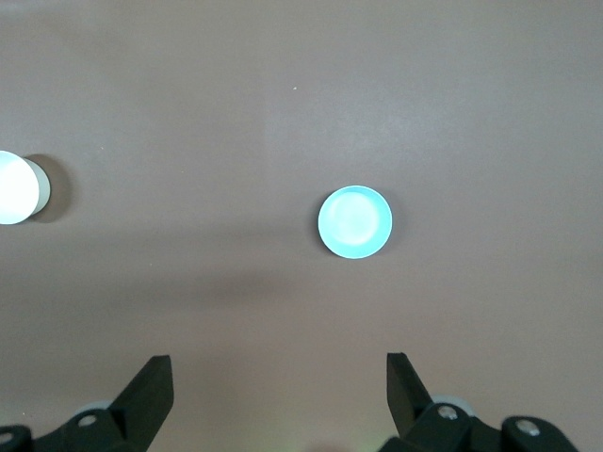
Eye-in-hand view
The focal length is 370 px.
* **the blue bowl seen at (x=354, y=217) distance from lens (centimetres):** 62.5
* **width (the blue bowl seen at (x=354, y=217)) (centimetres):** 12.0
